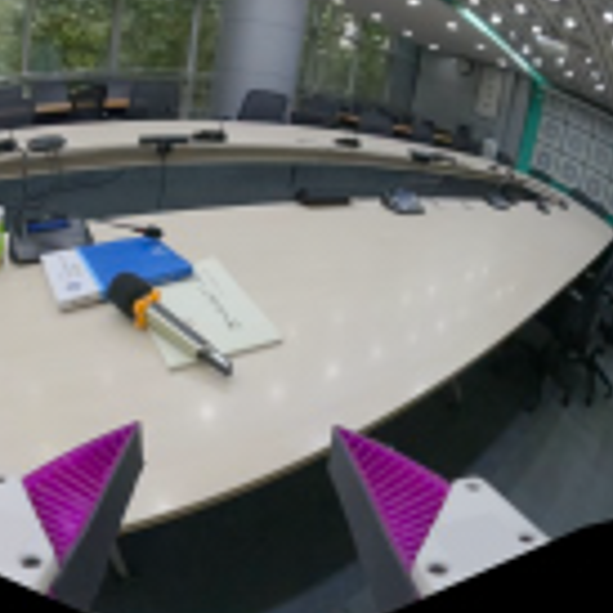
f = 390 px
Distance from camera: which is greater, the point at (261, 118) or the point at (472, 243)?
point at (261, 118)
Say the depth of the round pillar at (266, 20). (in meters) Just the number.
3.36
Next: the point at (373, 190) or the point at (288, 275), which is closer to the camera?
point at (288, 275)
